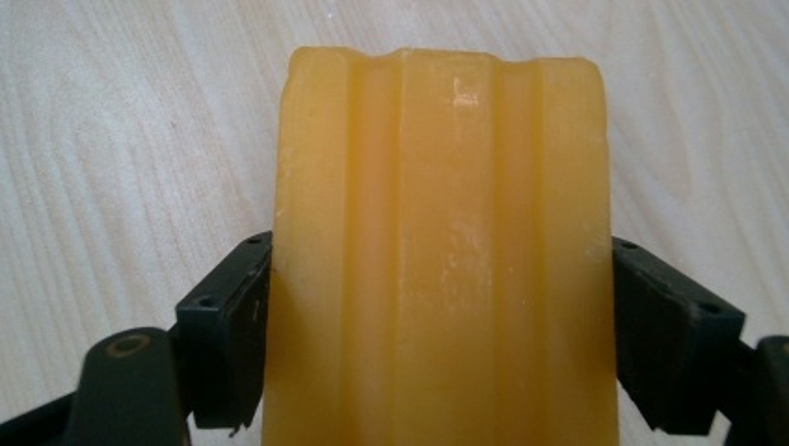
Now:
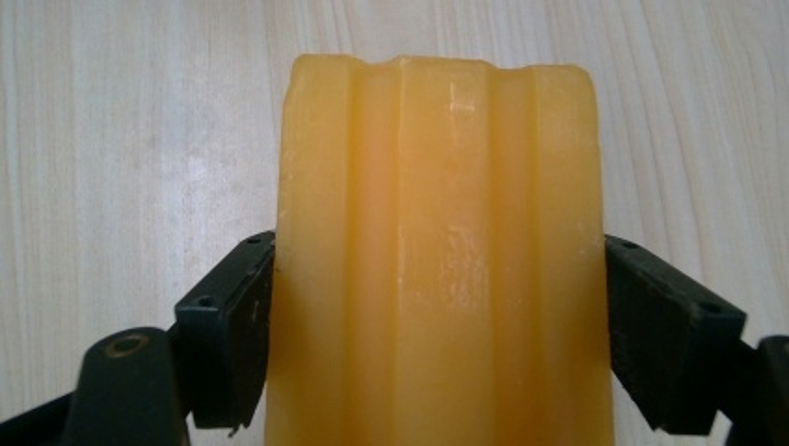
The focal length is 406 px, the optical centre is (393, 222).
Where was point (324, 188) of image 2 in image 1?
moved
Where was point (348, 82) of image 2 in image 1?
moved
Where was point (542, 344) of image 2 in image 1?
moved
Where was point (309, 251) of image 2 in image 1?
moved
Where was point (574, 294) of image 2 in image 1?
moved
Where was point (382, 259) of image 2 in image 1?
moved
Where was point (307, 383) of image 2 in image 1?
moved
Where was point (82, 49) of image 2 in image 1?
out of view
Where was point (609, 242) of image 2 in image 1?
on the gripper
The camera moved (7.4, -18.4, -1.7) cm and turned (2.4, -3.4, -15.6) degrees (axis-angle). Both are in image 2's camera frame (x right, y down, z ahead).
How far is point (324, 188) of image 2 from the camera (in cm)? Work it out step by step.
Same point in image 1: it moved, so can't triangulate
Depth ≈ 8.4 cm
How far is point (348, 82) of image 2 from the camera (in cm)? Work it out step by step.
Same point in image 1: it moved, so can't triangulate
Depth ≈ 8.8 cm
